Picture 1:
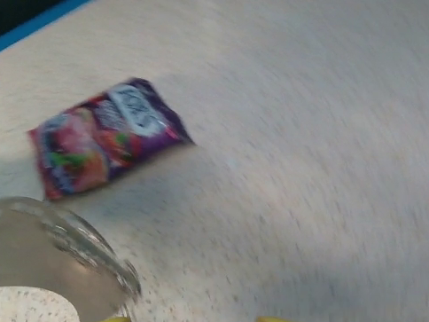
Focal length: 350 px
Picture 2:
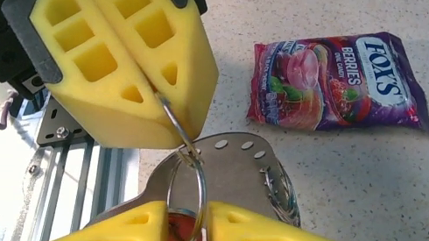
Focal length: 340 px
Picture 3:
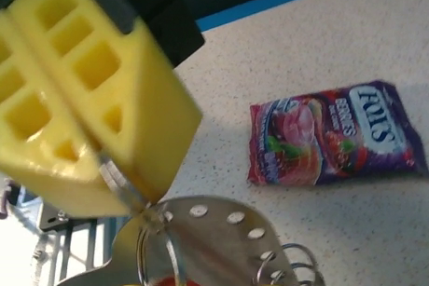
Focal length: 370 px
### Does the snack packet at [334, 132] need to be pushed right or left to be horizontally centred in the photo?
Left.

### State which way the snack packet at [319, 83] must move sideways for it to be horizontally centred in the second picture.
Left.

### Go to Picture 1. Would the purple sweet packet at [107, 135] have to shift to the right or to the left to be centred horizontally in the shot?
Right.

